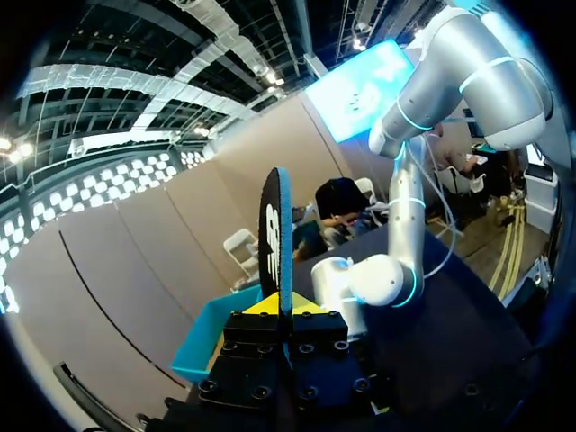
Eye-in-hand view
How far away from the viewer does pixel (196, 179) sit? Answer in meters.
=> roughly 2.31 m
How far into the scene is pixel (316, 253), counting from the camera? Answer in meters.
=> roughly 1.96 m
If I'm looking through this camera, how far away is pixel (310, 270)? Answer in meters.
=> roughly 0.85 m
